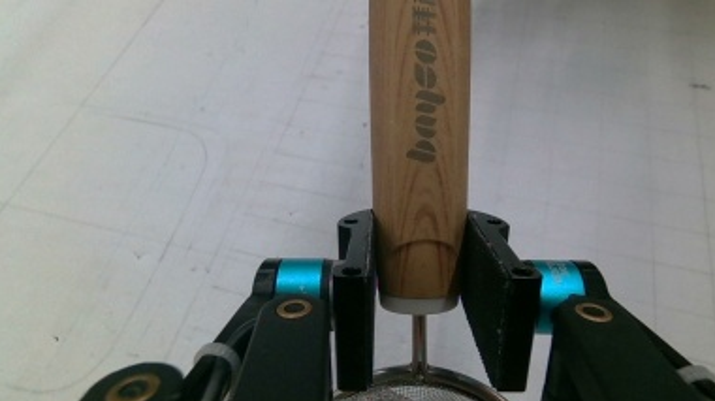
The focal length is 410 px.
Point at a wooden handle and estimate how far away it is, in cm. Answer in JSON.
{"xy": [420, 29], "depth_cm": 8.3}
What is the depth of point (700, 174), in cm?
20.1
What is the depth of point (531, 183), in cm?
20.3
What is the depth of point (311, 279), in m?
0.075
